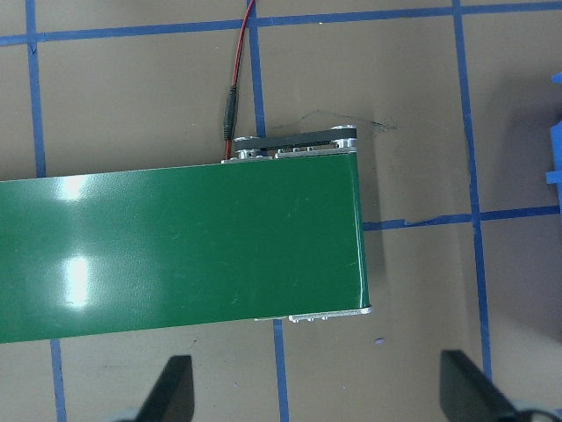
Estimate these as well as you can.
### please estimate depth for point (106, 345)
Roughly 44.8 centimetres from the viewpoint.

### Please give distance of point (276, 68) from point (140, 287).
Roughly 27.6 centimetres in a straight line.

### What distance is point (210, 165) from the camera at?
Somewhere near 38.7 centimetres.

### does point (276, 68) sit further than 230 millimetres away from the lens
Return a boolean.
true

